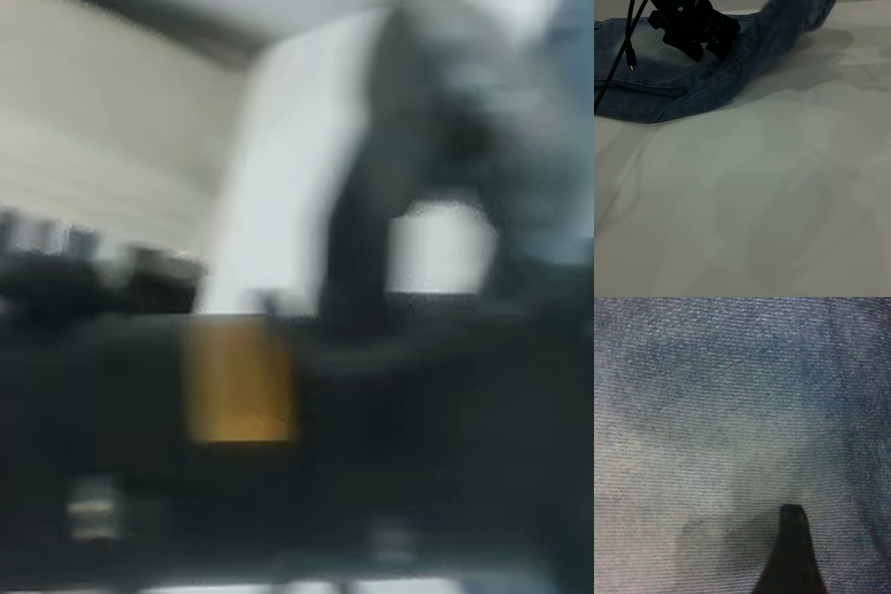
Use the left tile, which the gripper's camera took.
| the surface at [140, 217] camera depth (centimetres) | 106 |
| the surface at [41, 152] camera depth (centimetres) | 98 |
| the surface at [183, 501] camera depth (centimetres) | 28 |
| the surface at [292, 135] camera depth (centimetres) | 86 |
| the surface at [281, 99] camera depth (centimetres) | 90 |
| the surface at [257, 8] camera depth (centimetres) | 98 |
